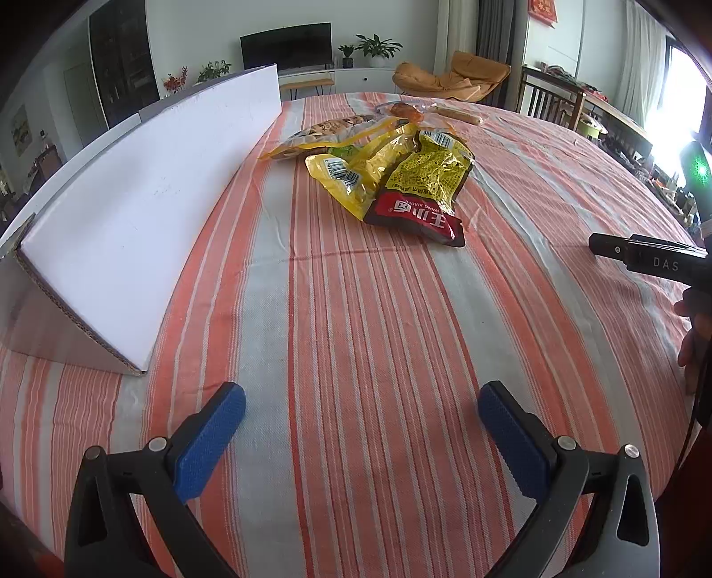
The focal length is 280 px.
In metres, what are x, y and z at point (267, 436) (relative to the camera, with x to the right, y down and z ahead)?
(-0.038, 0.062, 0.101)

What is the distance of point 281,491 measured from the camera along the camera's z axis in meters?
0.085

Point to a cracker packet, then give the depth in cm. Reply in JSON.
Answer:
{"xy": [454, 116], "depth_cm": 38.2}

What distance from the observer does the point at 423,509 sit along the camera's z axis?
7.9cm

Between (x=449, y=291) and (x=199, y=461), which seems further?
(x=449, y=291)

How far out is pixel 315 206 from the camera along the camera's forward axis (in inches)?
8.05

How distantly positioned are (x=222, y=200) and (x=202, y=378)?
169 mm

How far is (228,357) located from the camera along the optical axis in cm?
12.5

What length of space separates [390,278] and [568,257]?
149mm

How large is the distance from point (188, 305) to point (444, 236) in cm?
16.6

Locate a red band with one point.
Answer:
(417, 211)

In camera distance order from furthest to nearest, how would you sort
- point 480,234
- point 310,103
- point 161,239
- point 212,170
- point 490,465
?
point 310,103, point 212,170, point 480,234, point 161,239, point 490,465

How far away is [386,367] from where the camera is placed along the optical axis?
0.120 m

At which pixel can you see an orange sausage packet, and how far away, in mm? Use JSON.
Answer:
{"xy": [403, 111], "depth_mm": 360}

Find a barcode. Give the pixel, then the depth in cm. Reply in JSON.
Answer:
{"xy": [343, 175], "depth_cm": 19.6}

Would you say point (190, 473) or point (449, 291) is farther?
point (449, 291)

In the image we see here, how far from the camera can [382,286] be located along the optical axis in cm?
15.1

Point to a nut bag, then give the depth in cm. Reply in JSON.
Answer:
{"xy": [321, 137], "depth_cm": 22.6}

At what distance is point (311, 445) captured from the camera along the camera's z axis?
98 millimetres

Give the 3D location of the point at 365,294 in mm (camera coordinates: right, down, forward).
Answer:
(5, 3, 148)

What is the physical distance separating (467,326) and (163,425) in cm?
16.3

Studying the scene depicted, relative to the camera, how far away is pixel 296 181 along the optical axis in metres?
0.232
